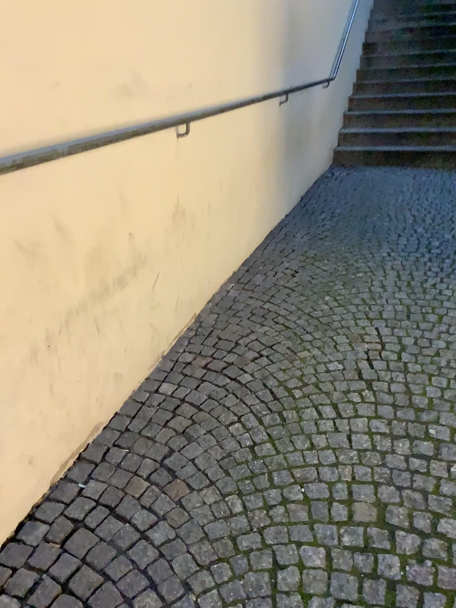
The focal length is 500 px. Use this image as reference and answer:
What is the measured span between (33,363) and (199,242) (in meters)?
1.17

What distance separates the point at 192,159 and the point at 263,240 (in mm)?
1191

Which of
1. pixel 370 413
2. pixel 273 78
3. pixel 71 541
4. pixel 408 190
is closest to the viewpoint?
pixel 71 541

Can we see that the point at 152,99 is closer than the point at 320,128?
Yes

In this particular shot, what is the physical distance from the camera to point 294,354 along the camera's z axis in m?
2.02

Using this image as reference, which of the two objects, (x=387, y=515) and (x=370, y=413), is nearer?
(x=387, y=515)

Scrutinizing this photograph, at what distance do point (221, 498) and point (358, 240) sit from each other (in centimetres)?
229

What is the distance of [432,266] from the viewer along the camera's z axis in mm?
2809

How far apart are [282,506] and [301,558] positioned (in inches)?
6.1

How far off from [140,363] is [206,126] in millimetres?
1120

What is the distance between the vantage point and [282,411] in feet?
5.52

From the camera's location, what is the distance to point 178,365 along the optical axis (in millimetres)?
1958

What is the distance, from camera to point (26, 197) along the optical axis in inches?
47.6

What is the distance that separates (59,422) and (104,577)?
1.41 feet

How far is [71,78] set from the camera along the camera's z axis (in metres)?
1.34

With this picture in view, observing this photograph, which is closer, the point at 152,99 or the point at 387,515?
the point at 387,515

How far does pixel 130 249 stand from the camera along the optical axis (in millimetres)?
1717

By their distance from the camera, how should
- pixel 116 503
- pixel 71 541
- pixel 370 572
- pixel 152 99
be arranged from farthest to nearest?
1. pixel 152 99
2. pixel 116 503
3. pixel 71 541
4. pixel 370 572

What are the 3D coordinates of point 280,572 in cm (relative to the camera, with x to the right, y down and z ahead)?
(12, 63, 116)

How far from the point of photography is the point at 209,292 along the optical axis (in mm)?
2490

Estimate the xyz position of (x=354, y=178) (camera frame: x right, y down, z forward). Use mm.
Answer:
(1212, -1139, 4809)

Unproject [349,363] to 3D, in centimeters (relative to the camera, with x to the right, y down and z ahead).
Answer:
(47, 26, 195)

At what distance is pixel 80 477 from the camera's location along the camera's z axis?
1.42 metres
